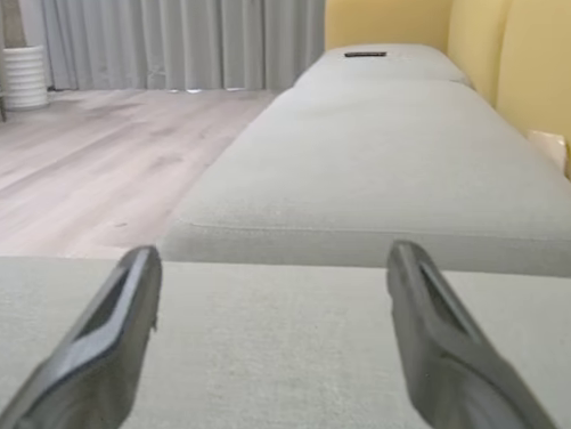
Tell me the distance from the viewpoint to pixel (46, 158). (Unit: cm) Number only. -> 227.1
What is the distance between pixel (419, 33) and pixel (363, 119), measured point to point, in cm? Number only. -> 188.4
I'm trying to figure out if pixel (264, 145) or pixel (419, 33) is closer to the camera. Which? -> pixel (264, 145)
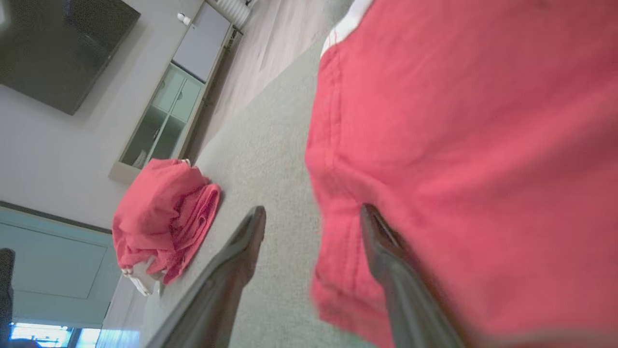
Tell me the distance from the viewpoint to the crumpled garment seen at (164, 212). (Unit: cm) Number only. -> 29.2
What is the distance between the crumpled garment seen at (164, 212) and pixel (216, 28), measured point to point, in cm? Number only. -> 280.8
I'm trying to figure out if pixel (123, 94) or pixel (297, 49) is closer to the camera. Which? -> pixel (297, 49)
